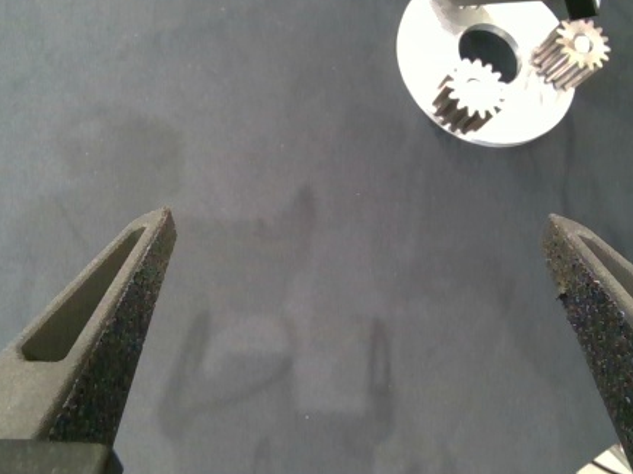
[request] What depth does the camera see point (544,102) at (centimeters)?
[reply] 29.5 centimeters
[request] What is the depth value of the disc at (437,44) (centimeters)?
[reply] 29.1 centimeters
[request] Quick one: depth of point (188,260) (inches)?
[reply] 10.0 inches
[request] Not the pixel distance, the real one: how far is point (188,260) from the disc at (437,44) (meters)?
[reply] 0.198 meters
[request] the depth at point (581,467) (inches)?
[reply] 10.6 inches
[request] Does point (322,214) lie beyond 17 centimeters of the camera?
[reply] yes
